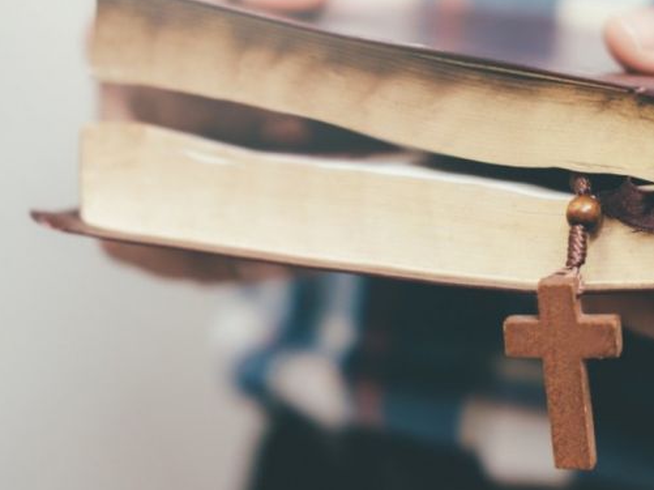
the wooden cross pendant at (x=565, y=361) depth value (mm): 299
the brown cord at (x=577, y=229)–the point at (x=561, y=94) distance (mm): 27
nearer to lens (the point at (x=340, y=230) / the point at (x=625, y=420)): point at (x=340, y=230)
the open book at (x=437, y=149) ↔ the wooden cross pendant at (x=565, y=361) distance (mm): 52
